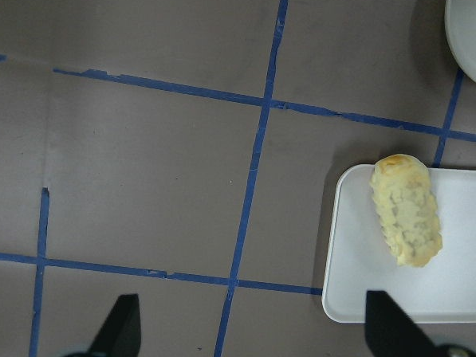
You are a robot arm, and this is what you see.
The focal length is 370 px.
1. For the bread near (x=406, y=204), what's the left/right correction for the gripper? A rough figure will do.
About 20 cm to the right, I think.
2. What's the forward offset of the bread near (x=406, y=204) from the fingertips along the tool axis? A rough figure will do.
That'd be 28 cm.
